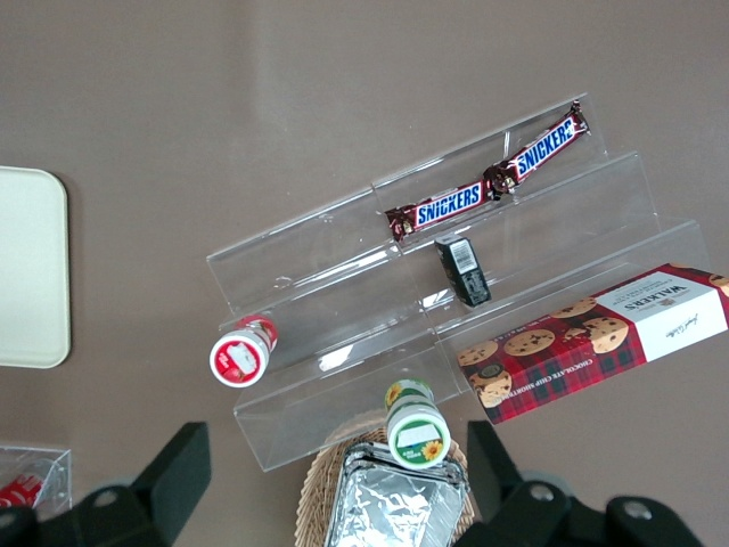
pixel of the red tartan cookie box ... (598, 337)
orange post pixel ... Not visible
